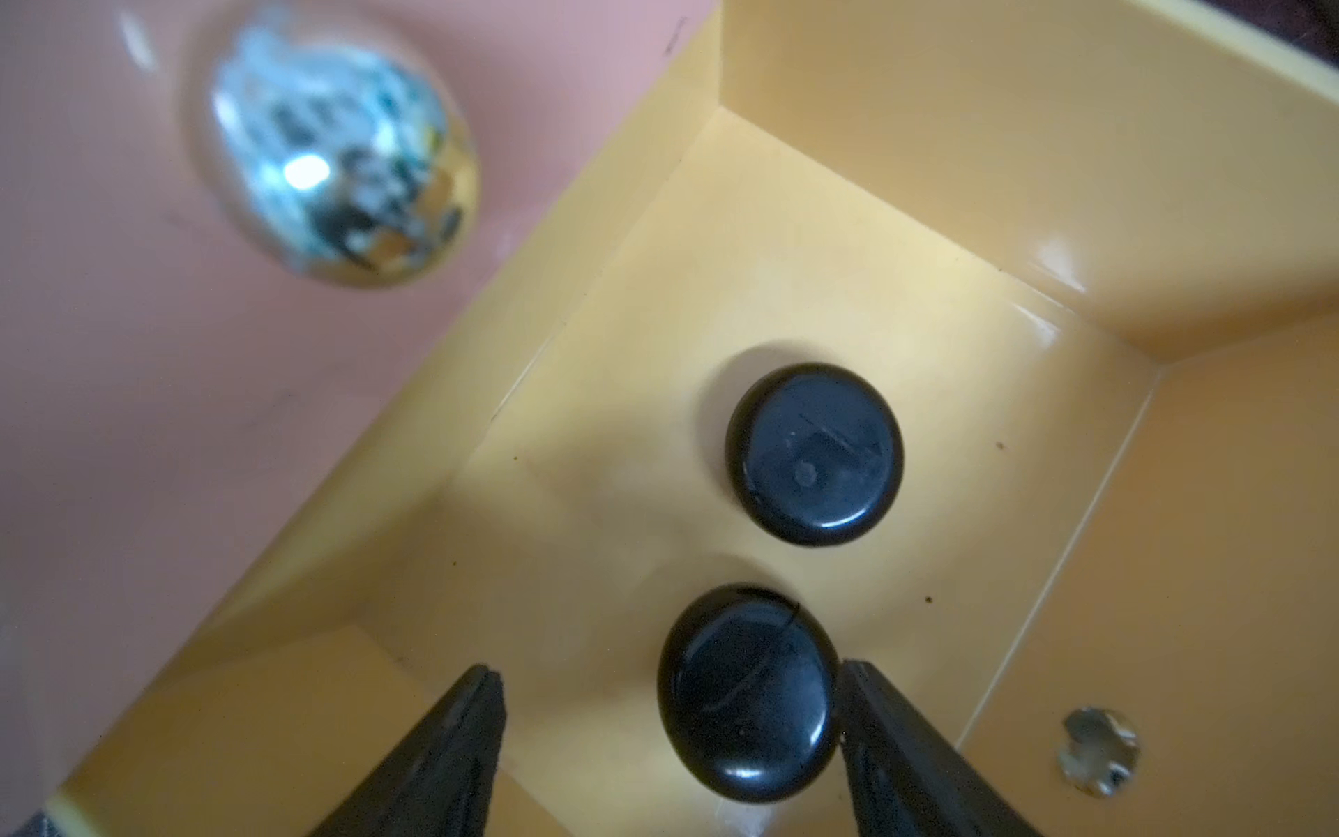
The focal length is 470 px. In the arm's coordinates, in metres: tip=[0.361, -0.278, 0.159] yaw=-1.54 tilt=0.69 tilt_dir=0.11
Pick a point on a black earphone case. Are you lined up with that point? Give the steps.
Black earphone case: at (751, 696)
Where the gripper would land if it went straight down: (676, 647)
Gap right in the picture ≈ 0.019 m
Gap up in the picture ≈ -0.010 m
Picture right, in the arm's axes = (cos(yaw), sin(yaw)) = (cos(-1.54), sin(-1.54)) = (0.031, -1.000)
Picture up, in the arm's axes = (-sin(yaw), cos(yaw)) = (1.000, 0.031)
Move = gap right · picture right + gap up · picture up = 0.019 · (0.031, -1.000) + (-0.010) · (1.000, 0.031) = (-0.009, -0.019) m
New position = tip + move = (0.361, -0.278) + (-0.009, -0.019) = (0.352, -0.297) m
Length of the move = √((-0.009)² + (-0.019)²) = 0.021 m
Lined up (within 0.02 m)? 0.021 ≥ 0.02, so no
